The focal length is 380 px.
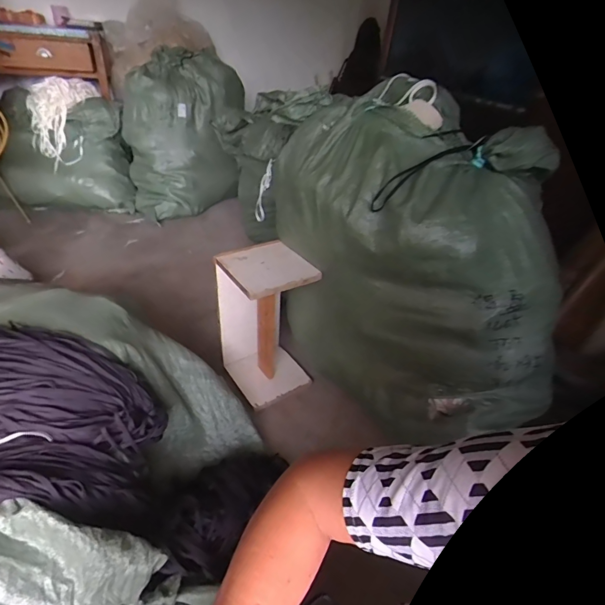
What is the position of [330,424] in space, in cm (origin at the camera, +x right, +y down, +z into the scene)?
(8.3, 35.8, 110.9)

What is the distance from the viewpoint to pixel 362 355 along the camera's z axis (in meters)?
0.975

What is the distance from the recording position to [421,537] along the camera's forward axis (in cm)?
24.8

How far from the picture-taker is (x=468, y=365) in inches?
32.01

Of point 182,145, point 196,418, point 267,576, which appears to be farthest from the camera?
point 182,145

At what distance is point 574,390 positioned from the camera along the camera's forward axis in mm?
1209

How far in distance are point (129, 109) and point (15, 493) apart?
7.260ft

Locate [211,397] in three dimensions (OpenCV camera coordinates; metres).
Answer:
(-0.239, 0.249, 0.996)

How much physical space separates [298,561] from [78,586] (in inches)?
18.46

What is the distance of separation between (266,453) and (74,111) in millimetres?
2290

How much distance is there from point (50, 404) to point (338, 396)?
79.2 centimetres

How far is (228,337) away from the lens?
1.199 metres

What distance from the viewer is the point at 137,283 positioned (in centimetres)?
173.0

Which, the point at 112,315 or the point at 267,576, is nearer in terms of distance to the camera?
the point at 267,576

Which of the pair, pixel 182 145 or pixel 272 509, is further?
pixel 182 145

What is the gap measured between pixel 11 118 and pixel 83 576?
255.8 centimetres

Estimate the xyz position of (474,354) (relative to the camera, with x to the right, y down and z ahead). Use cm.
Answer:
(36.9, 11.2, 80.8)

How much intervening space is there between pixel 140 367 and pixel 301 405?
0.531 meters

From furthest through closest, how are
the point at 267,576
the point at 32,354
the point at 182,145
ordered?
the point at 182,145 > the point at 32,354 > the point at 267,576

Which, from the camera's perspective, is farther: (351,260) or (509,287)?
(351,260)

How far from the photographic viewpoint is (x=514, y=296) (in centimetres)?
74.3

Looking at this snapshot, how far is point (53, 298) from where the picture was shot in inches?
33.91

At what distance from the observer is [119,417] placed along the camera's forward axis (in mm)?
703
